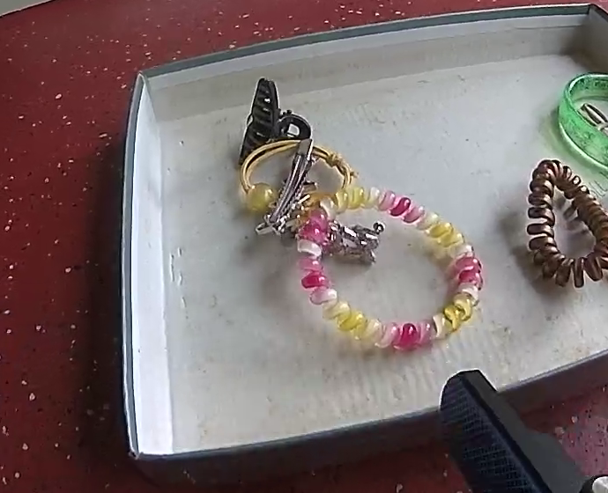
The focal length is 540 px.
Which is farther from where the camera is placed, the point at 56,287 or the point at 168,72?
the point at 168,72

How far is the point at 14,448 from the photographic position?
17.5cm

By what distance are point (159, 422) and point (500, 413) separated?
11.6 cm

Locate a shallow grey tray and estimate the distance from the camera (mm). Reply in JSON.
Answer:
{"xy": [153, 286], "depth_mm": 211}

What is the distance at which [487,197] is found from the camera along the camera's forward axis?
0.23 metres

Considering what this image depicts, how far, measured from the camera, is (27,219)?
0.26 metres

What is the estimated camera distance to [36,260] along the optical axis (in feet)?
0.78

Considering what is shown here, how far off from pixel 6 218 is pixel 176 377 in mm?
144

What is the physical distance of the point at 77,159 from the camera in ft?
0.93

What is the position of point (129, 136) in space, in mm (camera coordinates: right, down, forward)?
(-79, -51, 236)

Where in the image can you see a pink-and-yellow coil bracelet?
(387, 273)

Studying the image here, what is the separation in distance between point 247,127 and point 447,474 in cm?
19.7

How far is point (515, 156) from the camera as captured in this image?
0.25 m

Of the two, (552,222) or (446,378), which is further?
(552,222)

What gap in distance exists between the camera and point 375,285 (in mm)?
210

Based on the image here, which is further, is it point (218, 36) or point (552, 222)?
point (218, 36)

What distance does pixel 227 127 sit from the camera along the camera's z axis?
11.13 inches

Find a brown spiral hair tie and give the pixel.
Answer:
(567, 224)

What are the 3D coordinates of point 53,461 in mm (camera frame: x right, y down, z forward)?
(-88, 80, 172)

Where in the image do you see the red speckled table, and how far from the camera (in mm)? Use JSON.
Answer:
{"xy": [34, 233], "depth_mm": 250}

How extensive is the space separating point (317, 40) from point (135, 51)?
0.16 m
